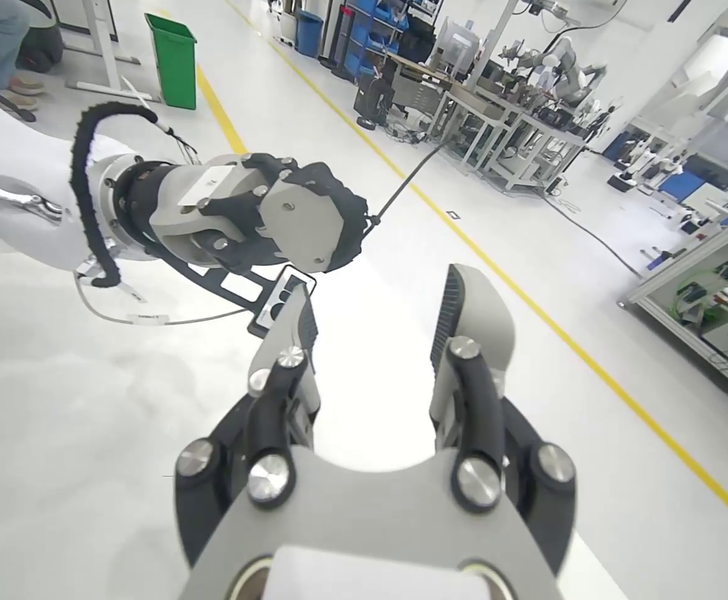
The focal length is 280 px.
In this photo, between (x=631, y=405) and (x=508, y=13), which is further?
(x=508, y=13)

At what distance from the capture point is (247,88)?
2.82 metres

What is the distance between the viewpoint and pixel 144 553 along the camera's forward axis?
265mm

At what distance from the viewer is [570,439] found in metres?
1.38

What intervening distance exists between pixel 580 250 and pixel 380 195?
96.92 inches

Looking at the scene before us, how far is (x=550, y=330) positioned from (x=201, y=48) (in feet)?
15.02

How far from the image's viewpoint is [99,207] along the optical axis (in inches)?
7.13

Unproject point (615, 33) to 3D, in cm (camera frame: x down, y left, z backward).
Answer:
(-473.7, -447.2, -439.5)

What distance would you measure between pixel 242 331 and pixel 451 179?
328.7 cm

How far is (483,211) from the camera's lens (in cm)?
283.5

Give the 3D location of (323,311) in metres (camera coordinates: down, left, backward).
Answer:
(0.019, 0.070, -0.503)

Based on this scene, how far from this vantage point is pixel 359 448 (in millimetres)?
379

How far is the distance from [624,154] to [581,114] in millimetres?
3500

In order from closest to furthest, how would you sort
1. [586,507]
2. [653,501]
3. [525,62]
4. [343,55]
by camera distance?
[586,507] < [653,501] < [525,62] < [343,55]

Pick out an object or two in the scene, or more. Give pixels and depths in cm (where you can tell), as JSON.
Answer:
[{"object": "green bin", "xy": [174, 60], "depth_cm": 188.6}, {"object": "zip tie", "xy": [375, 220]}]

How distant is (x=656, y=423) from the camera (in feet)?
5.44

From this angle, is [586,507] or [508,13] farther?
[508,13]

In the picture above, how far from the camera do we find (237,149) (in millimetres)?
2051
